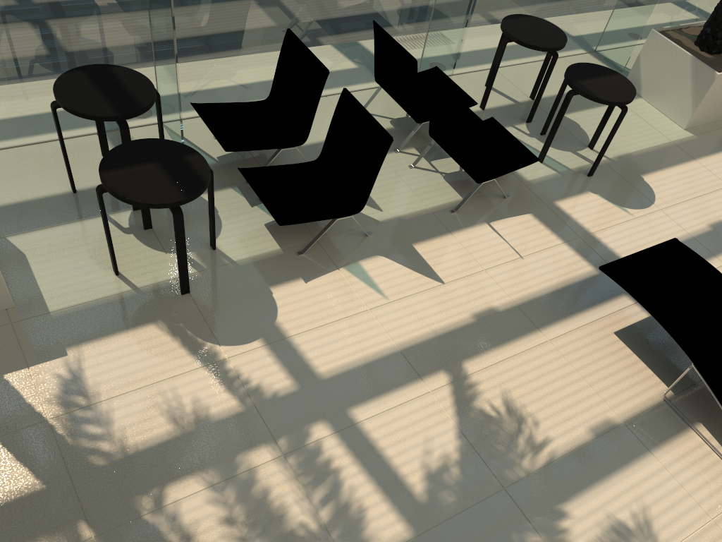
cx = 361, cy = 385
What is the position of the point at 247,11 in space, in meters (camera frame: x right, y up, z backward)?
(-0.95, 3.14, -5.16)

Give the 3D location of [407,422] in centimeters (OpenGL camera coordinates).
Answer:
(30, -24, -405)

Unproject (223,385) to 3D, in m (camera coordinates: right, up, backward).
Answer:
(-0.89, 0.00, -3.98)

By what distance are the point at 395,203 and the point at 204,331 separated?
218 centimetres

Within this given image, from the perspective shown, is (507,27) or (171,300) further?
(507,27)

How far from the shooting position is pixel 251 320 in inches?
171

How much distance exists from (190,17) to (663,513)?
16.8 ft

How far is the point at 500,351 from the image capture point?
14.9 feet

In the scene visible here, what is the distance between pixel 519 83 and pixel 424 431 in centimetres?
503

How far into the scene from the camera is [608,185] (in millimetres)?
6111

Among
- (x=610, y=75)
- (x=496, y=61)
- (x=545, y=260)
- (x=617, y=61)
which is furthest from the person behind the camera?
(x=617, y=61)

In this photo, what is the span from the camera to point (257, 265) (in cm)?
466

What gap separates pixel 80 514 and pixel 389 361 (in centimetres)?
217

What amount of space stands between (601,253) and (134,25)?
14.0 ft

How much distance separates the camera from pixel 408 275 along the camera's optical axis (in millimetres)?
4873

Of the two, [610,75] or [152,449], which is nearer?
[152,449]

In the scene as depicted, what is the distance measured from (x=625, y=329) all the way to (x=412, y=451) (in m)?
2.22

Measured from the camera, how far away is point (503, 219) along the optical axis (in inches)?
217

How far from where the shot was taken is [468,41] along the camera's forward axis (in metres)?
6.67

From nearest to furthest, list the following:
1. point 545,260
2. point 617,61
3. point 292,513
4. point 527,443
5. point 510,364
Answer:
point 292,513 → point 527,443 → point 510,364 → point 545,260 → point 617,61

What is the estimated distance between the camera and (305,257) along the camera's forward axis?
4.80m

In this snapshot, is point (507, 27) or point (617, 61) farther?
point (617, 61)

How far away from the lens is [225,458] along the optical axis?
368 cm
